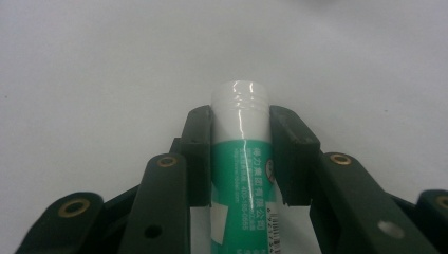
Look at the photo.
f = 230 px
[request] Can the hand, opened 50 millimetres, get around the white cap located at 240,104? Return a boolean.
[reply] True
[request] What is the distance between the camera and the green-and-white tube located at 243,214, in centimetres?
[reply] About 7.8 centimetres.
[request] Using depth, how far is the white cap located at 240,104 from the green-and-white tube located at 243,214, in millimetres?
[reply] About 43 millimetres.
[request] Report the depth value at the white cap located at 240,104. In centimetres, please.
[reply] About 9.5 centimetres.
